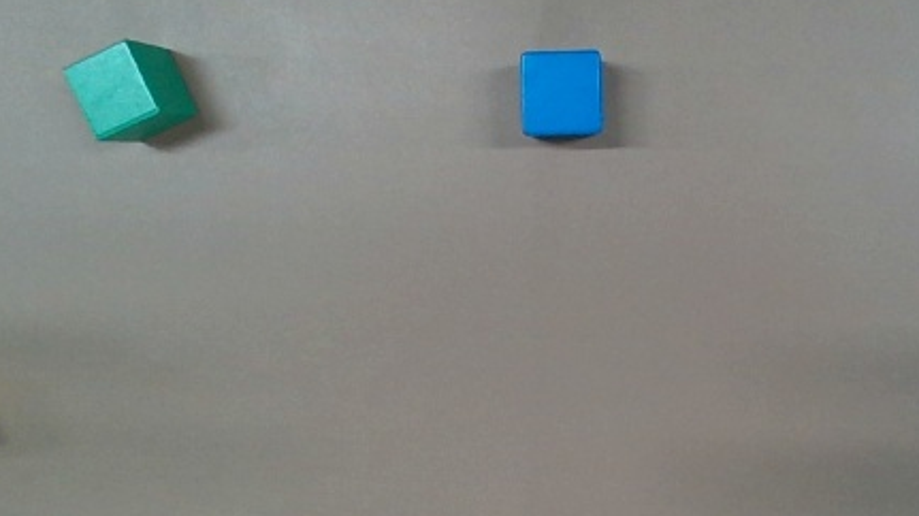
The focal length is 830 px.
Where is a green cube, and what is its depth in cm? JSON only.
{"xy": [133, 94], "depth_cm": 52.0}
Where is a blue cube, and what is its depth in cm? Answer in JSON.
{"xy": [559, 79], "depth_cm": 49.7}
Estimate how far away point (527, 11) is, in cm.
54.2
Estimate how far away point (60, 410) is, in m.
0.621
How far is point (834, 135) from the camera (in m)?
0.546
